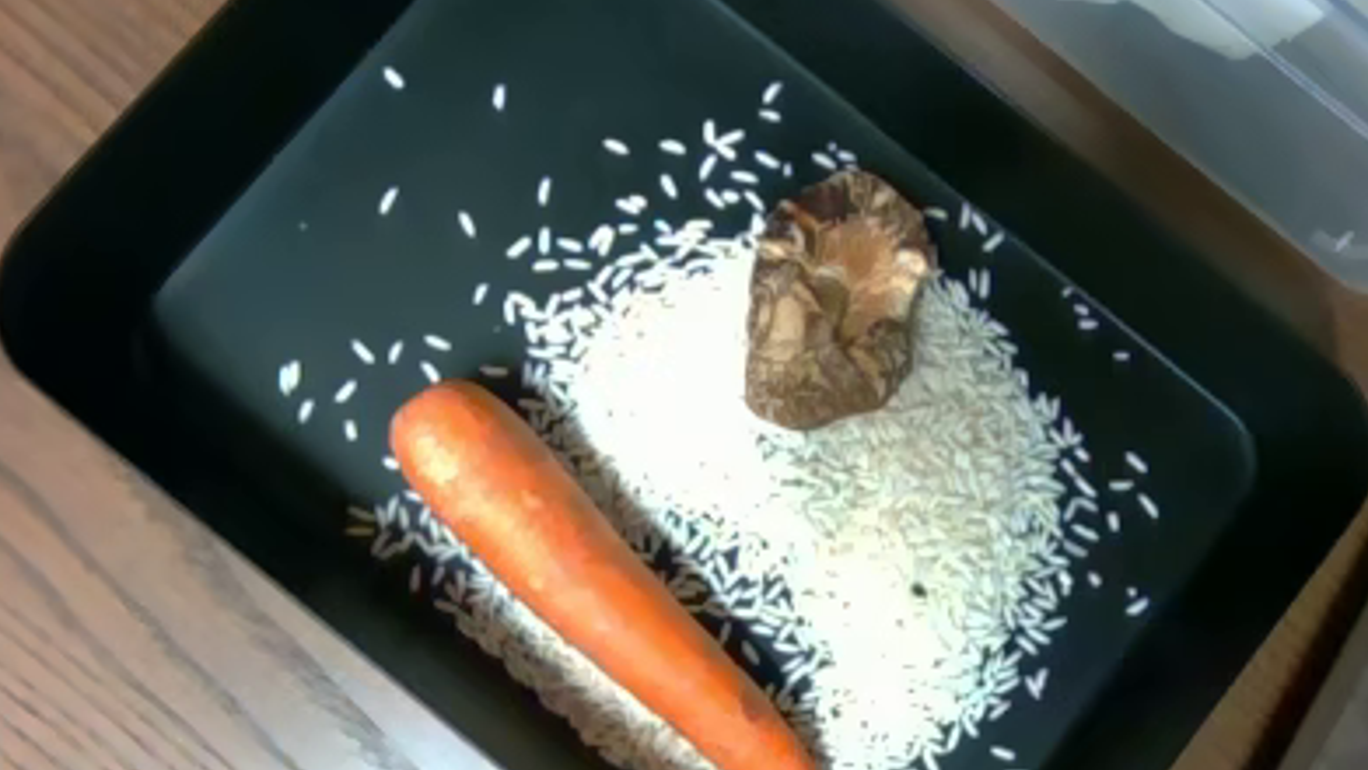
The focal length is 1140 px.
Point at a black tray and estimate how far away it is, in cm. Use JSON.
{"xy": [628, 5], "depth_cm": 29.6}
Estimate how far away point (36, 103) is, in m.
0.286
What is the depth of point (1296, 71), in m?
0.238
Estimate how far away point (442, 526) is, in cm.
28.1
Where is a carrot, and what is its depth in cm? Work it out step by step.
Location: (488, 477)
Endpoints: (577, 645), (652, 573)
Size in pixels = sqrt((652 - 577)**2 + (645 - 573)**2) = 104 px
Actual size ~ 2.4 cm
Depth = focal length * actual size / size in pixels = 1140 * 2.4 / 104 = 26.3 cm
